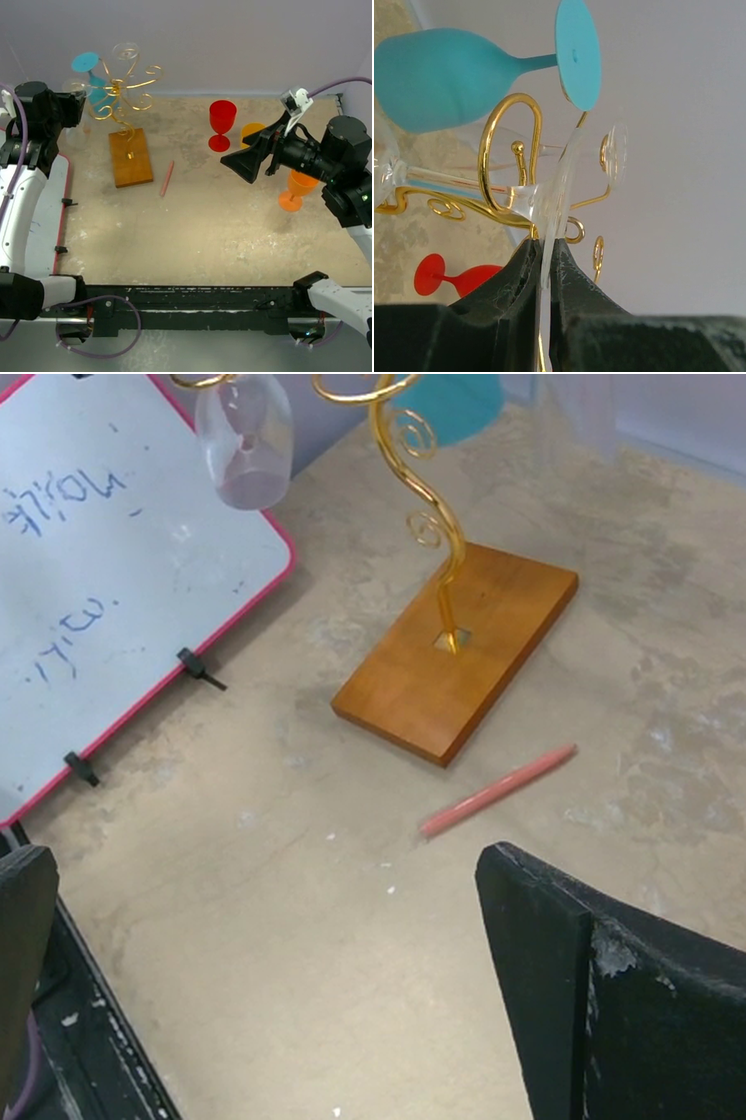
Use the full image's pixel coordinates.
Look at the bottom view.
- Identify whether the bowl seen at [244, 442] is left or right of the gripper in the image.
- left
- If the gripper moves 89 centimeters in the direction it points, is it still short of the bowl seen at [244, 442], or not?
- no
